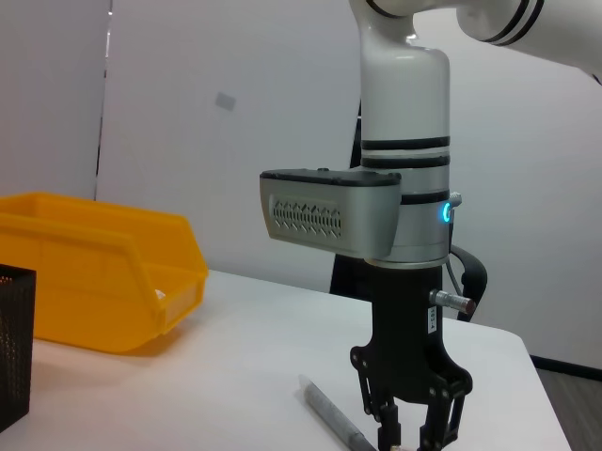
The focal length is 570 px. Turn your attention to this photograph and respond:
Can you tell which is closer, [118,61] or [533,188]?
[118,61]

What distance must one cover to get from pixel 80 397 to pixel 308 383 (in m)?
0.192

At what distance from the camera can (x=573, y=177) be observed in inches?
98.38

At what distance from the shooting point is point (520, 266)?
2.608m

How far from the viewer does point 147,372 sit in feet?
1.709

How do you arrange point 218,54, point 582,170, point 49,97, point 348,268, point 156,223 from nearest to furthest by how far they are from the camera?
point 156,223
point 49,97
point 218,54
point 348,268
point 582,170

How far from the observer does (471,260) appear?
1618mm

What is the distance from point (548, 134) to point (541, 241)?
47.2cm

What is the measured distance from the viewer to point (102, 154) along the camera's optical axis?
91.4cm

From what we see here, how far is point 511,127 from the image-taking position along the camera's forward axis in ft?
8.203

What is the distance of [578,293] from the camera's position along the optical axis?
2.600m

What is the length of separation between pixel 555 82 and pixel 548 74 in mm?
42

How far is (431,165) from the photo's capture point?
1.151 ft

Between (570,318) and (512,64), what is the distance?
3.851 feet

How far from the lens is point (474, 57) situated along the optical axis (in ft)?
8.107

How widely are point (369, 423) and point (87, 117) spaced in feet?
2.061

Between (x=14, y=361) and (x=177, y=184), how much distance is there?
532 mm

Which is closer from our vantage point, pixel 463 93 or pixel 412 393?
pixel 412 393

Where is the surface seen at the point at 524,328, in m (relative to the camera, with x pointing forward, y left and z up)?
(2.667, -1.061, -0.466)

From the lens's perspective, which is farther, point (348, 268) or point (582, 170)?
point (582, 170)

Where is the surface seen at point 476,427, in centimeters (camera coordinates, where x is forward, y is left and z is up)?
(51.0, -16.0, -17.6)

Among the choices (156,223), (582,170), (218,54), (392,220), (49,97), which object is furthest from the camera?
(582,170)

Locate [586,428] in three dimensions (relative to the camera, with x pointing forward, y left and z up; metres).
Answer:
(2.292, -1.158, -0.800)
